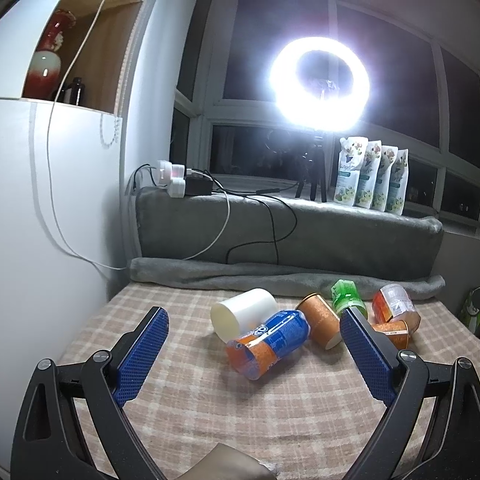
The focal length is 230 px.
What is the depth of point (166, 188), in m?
0.477
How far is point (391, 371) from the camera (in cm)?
6.1
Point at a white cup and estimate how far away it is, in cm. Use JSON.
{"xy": [236, 315], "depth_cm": 31.1}
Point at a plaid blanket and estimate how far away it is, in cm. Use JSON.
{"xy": [308, 417], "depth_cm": 21.3}
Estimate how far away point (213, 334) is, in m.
0.353
